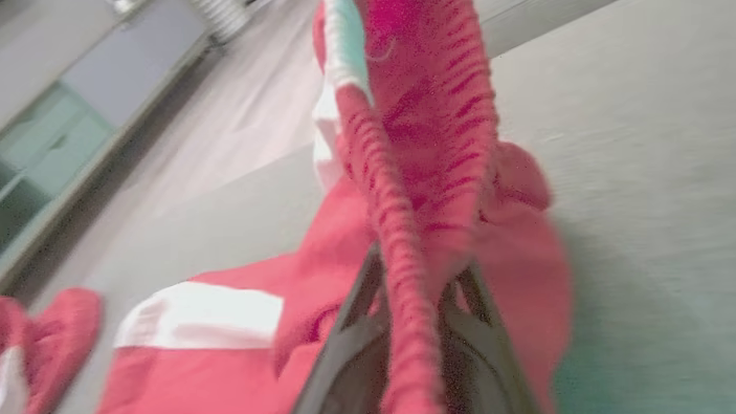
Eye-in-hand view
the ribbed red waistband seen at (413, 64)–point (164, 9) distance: 317.8 centimeters
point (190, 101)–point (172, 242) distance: 259.1 centimeters
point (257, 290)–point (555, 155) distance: 15.1 centimeters
